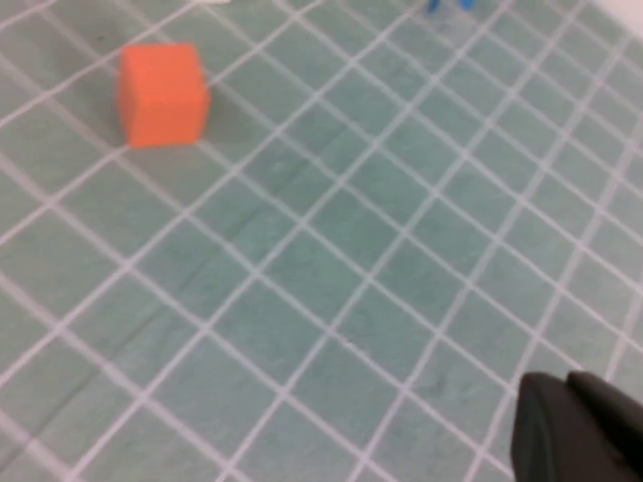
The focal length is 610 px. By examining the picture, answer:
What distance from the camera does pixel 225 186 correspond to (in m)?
0.32

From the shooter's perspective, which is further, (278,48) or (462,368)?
(278,48)

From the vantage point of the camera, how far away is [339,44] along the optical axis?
0.40m

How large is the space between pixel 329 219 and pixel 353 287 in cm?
4.1

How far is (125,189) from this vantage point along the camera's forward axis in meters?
0.30

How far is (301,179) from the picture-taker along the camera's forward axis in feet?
1.12

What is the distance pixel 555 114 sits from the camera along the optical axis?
1.447 feet

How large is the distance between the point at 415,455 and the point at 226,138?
0.632 ft

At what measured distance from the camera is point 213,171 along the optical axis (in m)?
0.32

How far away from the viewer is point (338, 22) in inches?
16.03

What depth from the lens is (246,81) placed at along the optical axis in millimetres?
359

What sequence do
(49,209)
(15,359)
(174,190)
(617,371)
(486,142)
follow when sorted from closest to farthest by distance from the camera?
(15,359)
(49,209)
(174,190)
(617,371)
(486,142)

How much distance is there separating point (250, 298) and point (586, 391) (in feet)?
0.69

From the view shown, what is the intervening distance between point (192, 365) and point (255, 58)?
7.64 inches

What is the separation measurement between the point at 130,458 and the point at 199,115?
165mm

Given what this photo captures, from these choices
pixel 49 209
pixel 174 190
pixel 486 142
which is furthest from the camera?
pixel 486 142

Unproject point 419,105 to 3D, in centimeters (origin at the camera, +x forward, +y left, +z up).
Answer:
(39.8, -6.9, 9.4)

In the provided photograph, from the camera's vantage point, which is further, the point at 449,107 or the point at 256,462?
the point at 449,107

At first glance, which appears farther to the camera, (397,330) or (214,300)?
(397,330)

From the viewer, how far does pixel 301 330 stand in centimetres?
29.9

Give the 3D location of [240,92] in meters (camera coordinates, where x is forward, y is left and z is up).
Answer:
(0.354, 0.043, 0.091)

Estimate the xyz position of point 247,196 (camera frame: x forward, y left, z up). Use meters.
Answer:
(0.324, 0.036, 0.028)

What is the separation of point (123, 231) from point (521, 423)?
0.743ft
